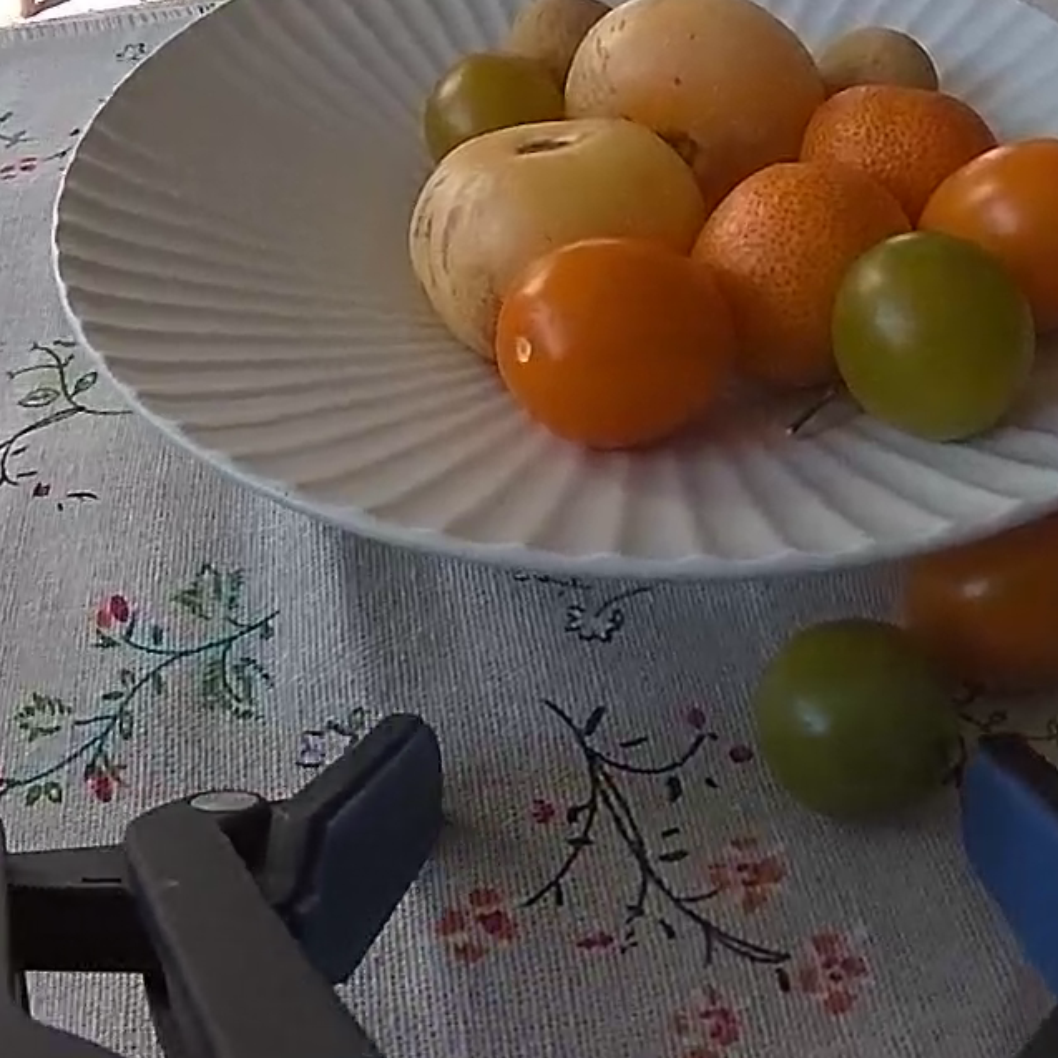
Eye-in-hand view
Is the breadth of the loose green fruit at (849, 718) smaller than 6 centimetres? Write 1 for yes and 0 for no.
1
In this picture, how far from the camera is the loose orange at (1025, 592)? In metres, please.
0.168 metres
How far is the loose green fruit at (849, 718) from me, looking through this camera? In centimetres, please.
15.4 centimetres
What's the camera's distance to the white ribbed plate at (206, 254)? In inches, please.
7.8 inches
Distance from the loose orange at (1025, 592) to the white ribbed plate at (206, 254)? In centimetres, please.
14.3 centimetres
